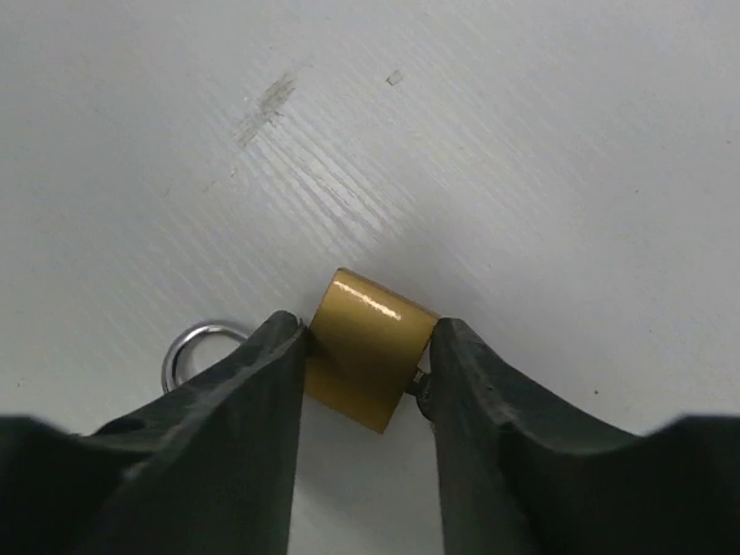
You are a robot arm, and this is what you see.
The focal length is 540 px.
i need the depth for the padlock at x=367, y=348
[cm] About 14.0 cm.
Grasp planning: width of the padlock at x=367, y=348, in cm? I'd say 3.0 cm.
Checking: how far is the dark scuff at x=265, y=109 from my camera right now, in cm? Close to 16.0 cm.
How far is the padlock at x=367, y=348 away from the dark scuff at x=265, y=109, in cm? I'd say 7.7 cm.
